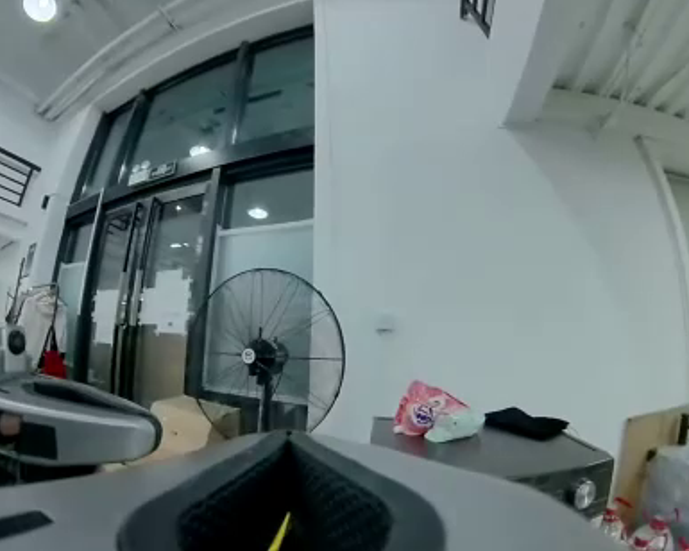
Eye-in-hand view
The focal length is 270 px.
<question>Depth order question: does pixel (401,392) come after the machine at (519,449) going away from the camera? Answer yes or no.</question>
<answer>yes</answer>
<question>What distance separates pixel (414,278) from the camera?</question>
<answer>141.4 cm</answer>
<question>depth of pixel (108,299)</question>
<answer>200.2 cm</answer>
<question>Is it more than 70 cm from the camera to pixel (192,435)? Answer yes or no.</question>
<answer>yes</answer>
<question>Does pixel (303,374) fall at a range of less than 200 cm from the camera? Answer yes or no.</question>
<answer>yes</answer>
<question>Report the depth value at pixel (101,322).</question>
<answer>195.3 cm</answer>
